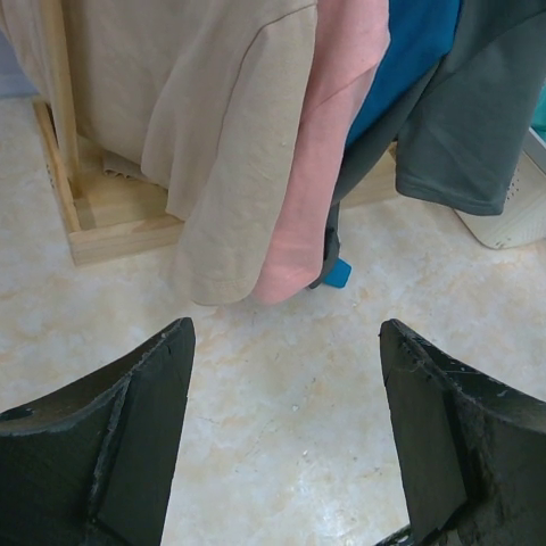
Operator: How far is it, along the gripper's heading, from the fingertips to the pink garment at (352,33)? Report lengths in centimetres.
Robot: Around 17.3 centimetres
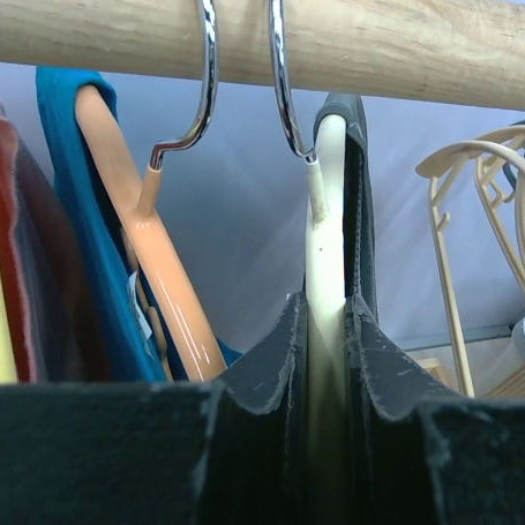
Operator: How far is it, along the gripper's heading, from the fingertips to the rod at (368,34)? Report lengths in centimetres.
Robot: Around 1.9 centimetres
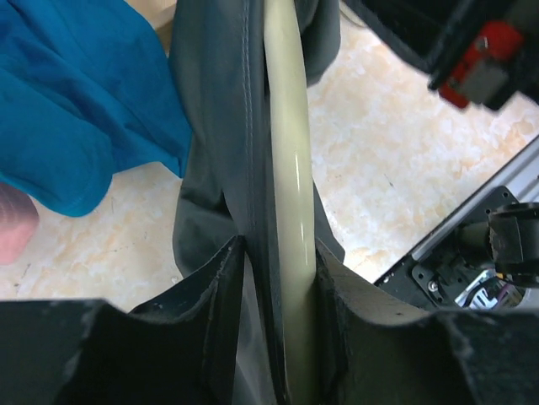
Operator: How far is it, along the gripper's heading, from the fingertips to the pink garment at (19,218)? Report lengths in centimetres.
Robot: Around 4.7 centimetres
